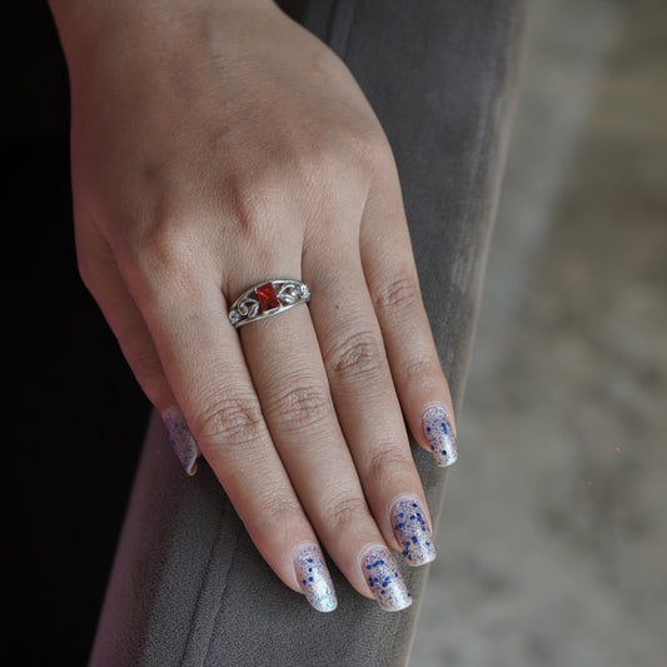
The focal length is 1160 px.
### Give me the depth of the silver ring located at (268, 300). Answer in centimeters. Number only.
27.9

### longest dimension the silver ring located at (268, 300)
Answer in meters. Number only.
0.020

